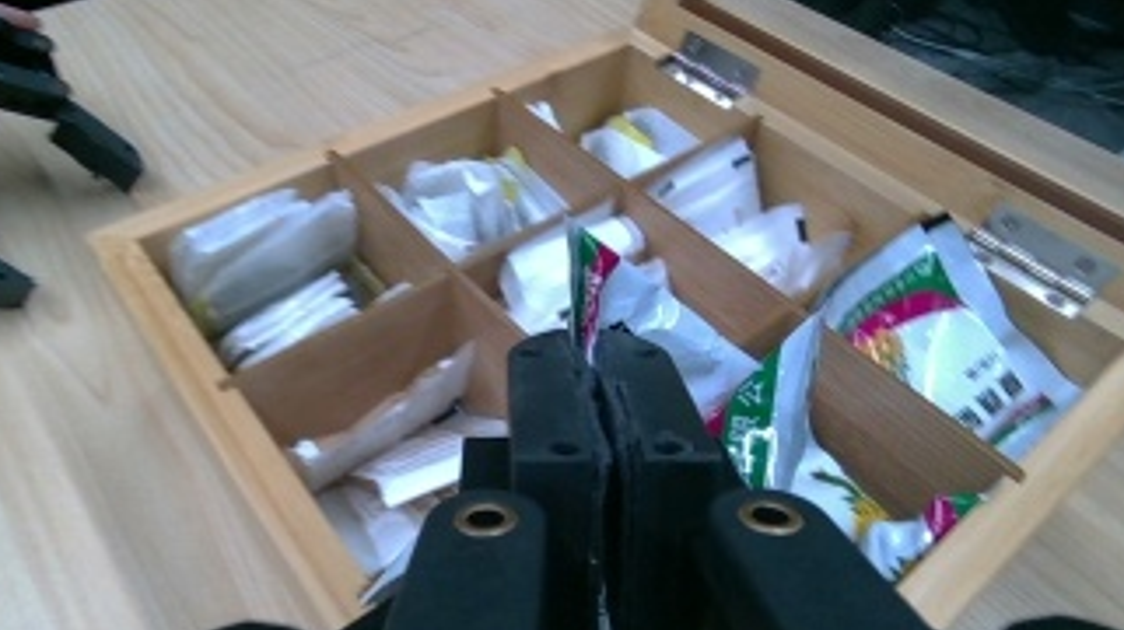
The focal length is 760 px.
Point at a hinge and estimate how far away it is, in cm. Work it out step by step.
Pixel: (1048, 267)
Endpoints: (1023, 288), (1053, 236)
Span in pixels = √((1053 - 1023)² + (288 - 236)²) = 60 px
Physical span ≈ 1.9 cm
Distance from the camera = focal length × physical span / span in pixels = 760 × 1.9 / 60 = 24.1 cm
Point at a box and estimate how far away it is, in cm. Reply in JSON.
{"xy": [1122, 257], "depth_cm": 22.1}
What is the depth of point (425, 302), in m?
0.222
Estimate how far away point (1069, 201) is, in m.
0.231
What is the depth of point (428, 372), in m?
0.219
